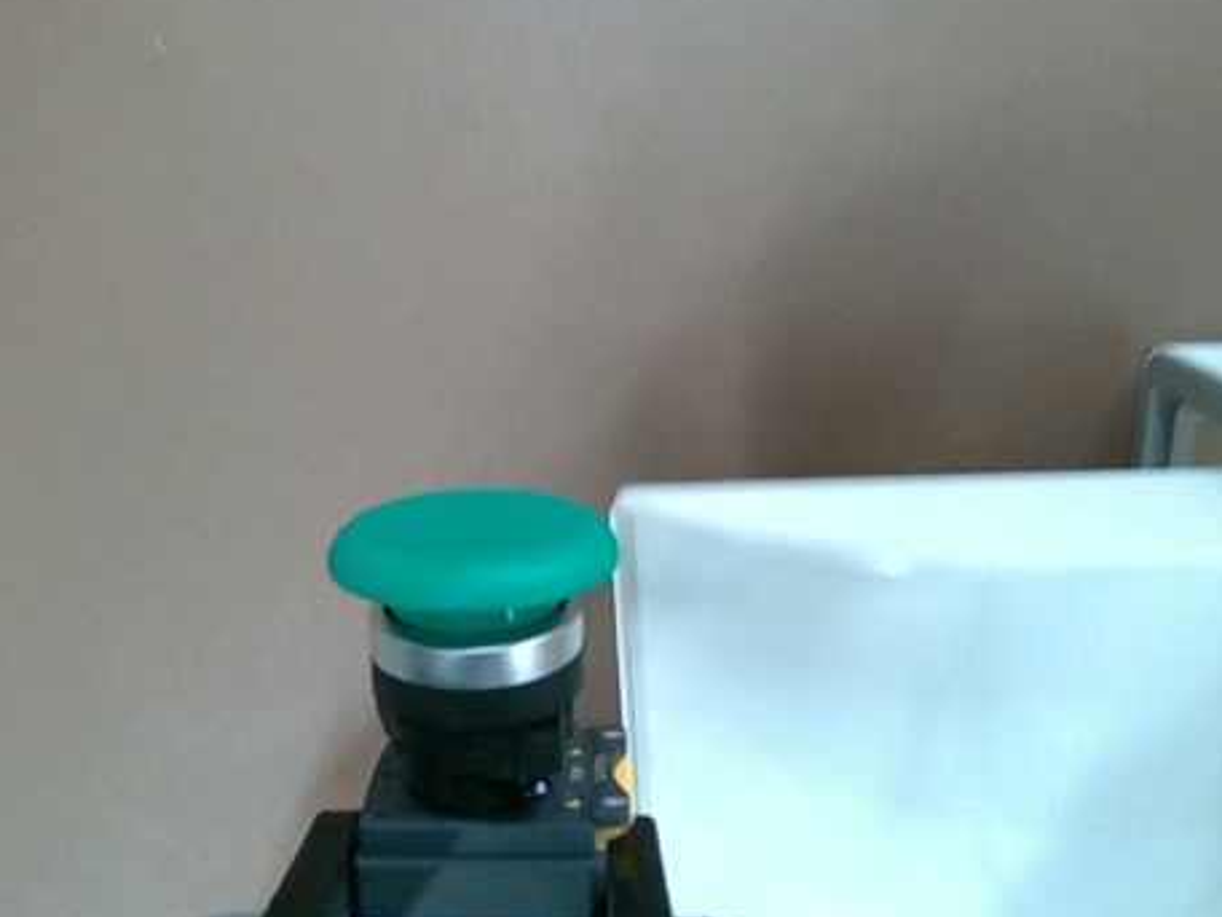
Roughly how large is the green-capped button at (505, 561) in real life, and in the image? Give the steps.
Real size ~ 3.7 cm
Endpoints: (328, 561), (615, 561)
Size in the image = 615 - 328 = 287 px
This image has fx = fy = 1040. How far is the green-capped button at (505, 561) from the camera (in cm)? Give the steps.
Depth = focal length * real size / size in the image = 1040 * 3.7 / 287 = 13.4 cm
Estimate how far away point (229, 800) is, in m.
0.434
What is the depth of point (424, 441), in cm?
36.6
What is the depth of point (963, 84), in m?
0.307
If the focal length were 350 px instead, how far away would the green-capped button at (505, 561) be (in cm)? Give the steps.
Depth = focal length * real size / size in the image = 350 * 3.7 / 287 = 4.5 cm
